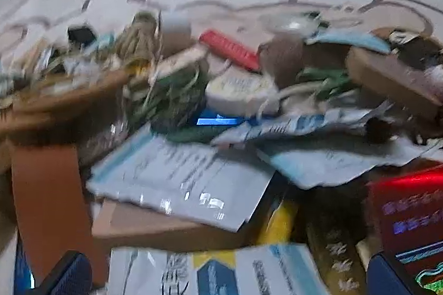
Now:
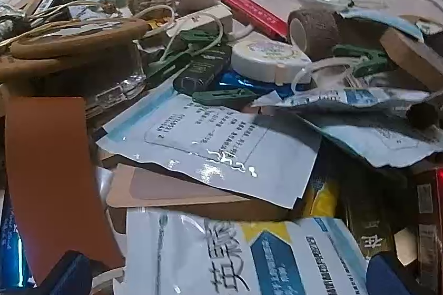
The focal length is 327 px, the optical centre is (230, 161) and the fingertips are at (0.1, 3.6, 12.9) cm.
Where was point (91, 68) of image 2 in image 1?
[84, 116]
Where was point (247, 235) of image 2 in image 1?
[195, 262]
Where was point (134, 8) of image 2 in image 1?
[122, 57]
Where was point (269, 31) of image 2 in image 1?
[244, 64]
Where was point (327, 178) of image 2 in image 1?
[284, 199]
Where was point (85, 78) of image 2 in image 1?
[80, 125]
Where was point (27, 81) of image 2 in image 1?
[29, 134]
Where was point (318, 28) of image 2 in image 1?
[278, 60]
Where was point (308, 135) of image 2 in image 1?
[265, 162]
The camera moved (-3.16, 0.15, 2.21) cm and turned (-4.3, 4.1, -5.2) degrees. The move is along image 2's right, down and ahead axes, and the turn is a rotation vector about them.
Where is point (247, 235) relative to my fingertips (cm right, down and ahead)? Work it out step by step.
In image 1: (195, 262)
Lens distortion: small
Corrected for the turn = (195, 262) rotated by (4.3, -4.1, 5.2) degrees = (164, 232)
Shift in x = 164 - 247 = -83 px
Pixels from centre = 164 - 230 = -66 px
Depth = (focal length * move right - pixels from centre * move ahead) / shift = (327 * (-3.16) - (-66) * 2.21) / (-83) = (-1033.32 - (-145.86)) / (-83) = -887.46 / (-83) = 10.7 cm
Right of the camera = (x - centre x) * depth / focal length = (247 - 230) * 10.7 / 327 = 0.6 cm
Down from the camera = (y - centre y) * depth / focal length = (235 - 161) * 10.7 / 327 = 2.4 cm
From the fingertips = (right, down, depth) - fingertips = (0.6, 2.4, 10.7) - (0.1, 3.6, 12.9) = (0.5, -1.2, -2.2) cm
Would the fingertips close on that exact spot? maybe
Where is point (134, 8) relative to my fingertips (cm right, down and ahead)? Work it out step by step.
In image 1: (122, 57)
Lens distortion: significant, but it mostly cancels in the depth
Corrected for the turn = (122, 57) rotated by (4.3, -4.1, 5.2) degrees = (104, 15)
Shift in x = 104 - 134 = -30 px
Pixels from centre = 104 - 230 = -126 px
Depth = (focal length * move right - pixels from centre * move ahead) / shift = (327 * (-3.16) - (-126) * 2.21) / (-30) = (-1033.32 - (-278.46)) / (-30) = -754.86 / (-30) = 25.2 cm
Right of the camera ~ -8.3 cm
Down from the camera ~ -13.3 cm
From the fingertips = (right, down, depth) - fingertips = (-8.3, -13.3, 25.2) - (0.1, 3.6, 12.9) = (-8.4, -16.9, 12.3) cm
Would the fingertips close on that exact spot? no
